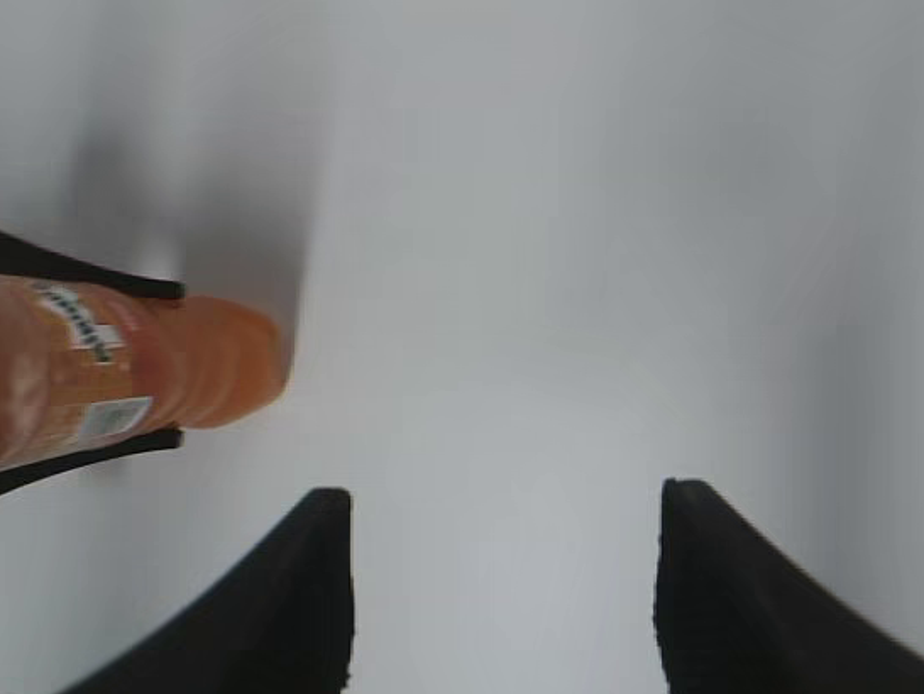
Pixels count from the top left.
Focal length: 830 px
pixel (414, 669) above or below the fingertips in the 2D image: Below.
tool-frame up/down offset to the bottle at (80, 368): Down by 3 cm.
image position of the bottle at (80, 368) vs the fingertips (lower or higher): Higher.
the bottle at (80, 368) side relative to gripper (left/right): Left.
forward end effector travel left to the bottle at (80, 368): 13 cm.
